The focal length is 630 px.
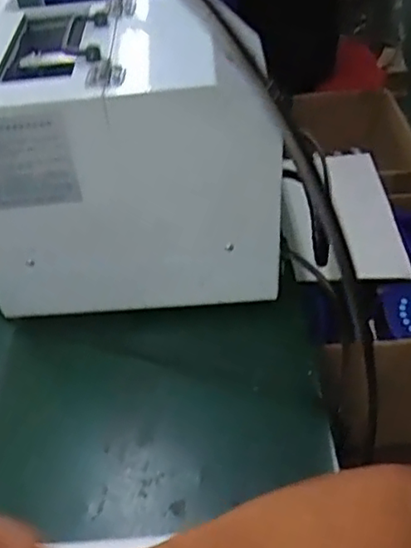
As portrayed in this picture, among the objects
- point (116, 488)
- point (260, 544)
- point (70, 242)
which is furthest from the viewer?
point (70, 242)

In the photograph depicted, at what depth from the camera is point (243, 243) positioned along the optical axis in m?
0.70

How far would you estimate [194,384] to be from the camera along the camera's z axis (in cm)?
71.2

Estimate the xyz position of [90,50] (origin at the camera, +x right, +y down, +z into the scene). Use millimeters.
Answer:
(-118, -227, 649)

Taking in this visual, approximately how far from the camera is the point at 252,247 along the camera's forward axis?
709 mm

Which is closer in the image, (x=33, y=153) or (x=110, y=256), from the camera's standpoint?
(x=33, y=153)

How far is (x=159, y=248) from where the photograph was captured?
0.70 m

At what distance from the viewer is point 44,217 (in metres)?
0.67

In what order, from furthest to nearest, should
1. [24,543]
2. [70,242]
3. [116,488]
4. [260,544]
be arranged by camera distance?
[70,242] > [116,488] > [260,544] > [24,543]

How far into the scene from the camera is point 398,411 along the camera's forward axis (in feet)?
3.80

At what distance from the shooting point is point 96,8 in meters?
0.75

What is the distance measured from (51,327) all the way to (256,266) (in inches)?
10.15

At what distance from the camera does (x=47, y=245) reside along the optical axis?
2.263ft

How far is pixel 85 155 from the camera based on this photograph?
624mm

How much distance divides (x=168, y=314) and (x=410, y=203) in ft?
2.56

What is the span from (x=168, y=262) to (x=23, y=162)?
0.19 meters

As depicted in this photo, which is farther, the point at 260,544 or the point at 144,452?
the point at 144,452

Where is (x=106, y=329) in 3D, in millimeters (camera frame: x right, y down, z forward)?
(-118, 66, 738)

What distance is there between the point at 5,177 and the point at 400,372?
0.75m

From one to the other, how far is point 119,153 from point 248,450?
356mm

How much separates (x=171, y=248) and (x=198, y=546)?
421 mm

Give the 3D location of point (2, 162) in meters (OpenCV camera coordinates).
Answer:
(-0.204, -0.112, 0.627)

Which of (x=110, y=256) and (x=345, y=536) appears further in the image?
(x=110, y=256)
